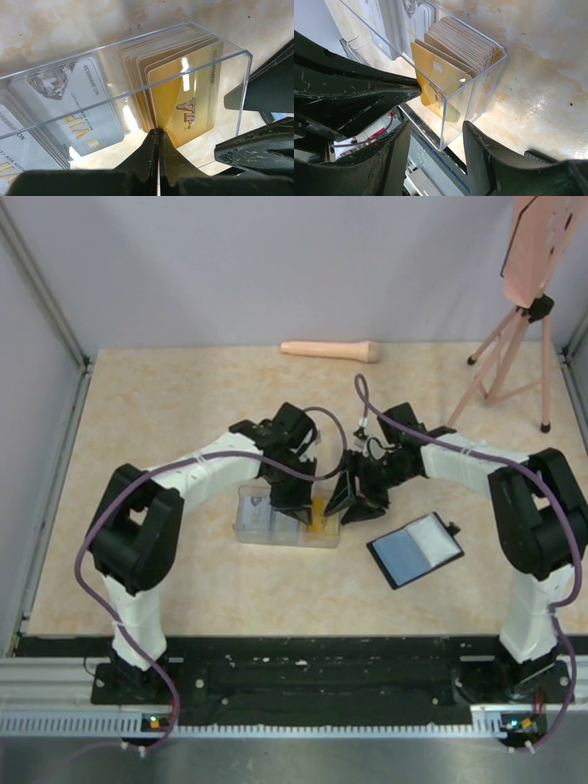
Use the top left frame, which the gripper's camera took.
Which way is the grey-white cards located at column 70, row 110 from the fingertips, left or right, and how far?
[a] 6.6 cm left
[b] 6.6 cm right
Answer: [a] 6.6 cm left
